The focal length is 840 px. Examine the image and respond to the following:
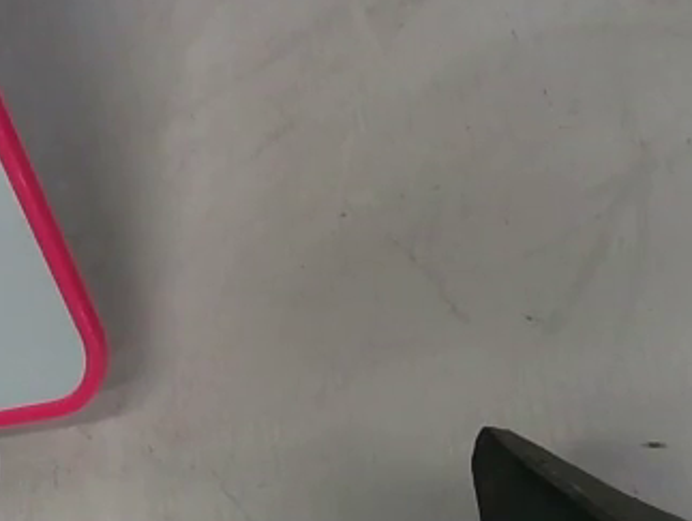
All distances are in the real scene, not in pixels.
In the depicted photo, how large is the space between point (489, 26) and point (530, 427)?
122mm

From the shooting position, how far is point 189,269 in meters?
0.285

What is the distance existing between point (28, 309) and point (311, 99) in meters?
0.115

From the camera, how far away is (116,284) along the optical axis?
29.3cm

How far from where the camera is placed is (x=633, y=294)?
0.237 metres

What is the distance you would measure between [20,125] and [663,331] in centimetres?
25.3

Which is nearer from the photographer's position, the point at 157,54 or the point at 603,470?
the point at 603,470

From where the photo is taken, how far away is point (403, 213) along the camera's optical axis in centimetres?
26.4

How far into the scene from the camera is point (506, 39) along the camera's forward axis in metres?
0.268

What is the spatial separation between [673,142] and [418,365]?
92 millimetres

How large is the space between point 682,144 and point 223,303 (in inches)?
5.60

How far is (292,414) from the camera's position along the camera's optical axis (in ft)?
0.850

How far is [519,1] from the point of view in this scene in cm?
27.0

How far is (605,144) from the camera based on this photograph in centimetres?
25.0

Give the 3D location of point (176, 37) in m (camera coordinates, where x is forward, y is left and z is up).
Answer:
(0.313, 0.063, 0.082)

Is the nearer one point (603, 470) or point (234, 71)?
point (603, 470)

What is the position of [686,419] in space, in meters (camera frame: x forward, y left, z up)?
(0.225, -0.087, -0.041)

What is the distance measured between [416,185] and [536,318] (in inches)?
2.17

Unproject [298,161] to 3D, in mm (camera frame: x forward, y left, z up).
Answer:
(281, 16, 32)

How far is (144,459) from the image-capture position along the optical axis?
272 mm

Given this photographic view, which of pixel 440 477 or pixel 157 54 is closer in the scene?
pixel 440 477
